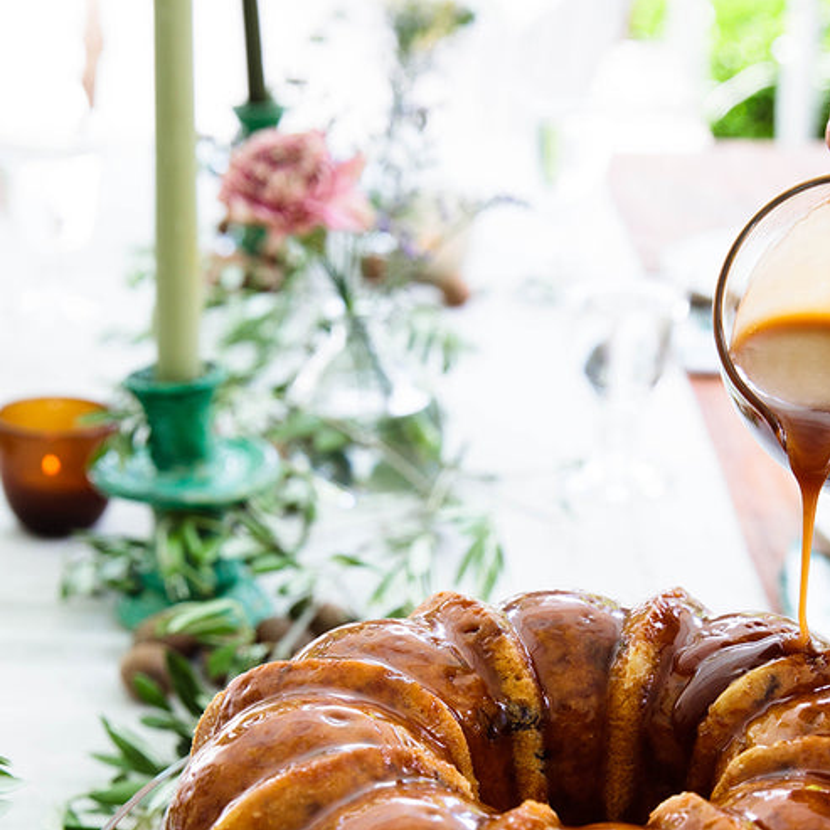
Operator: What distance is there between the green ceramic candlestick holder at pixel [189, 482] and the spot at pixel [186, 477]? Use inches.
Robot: Just about 0.2 inches.
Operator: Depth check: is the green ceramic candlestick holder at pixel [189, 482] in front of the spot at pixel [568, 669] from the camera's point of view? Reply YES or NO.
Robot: NO
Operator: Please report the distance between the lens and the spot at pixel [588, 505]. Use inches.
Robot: About 48.0 inches from the camera.
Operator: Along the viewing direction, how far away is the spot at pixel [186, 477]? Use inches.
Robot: It's roughly 41.4 inches from the lens.
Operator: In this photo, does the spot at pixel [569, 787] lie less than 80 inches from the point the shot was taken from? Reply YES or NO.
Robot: YES
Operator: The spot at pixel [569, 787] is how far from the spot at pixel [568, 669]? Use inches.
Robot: My estimate is 1.7 inches.
